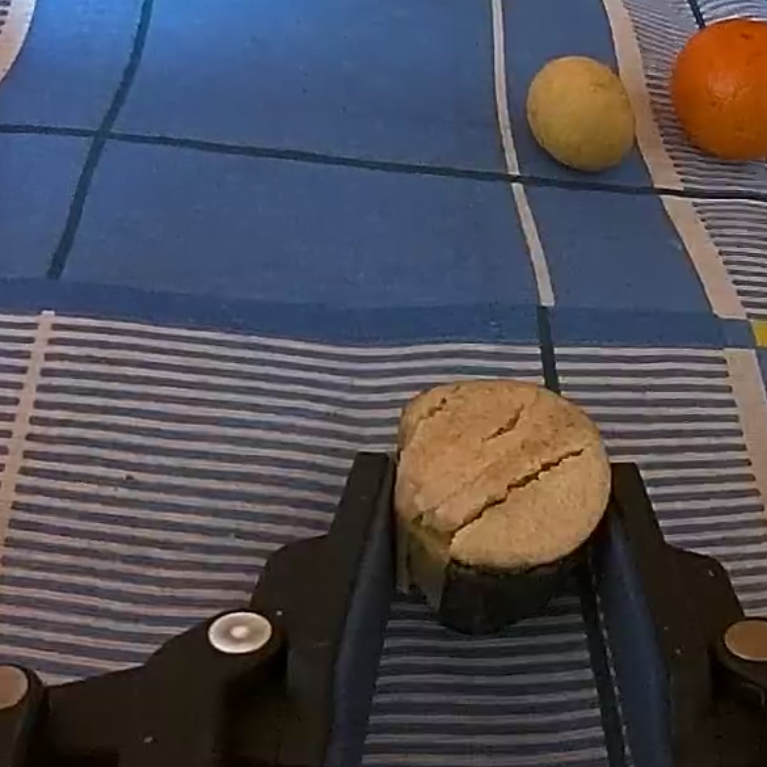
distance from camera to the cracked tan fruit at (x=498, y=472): 107 mm.
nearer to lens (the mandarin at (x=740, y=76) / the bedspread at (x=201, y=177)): The bedspread.
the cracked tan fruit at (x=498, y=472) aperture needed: 28 mm.
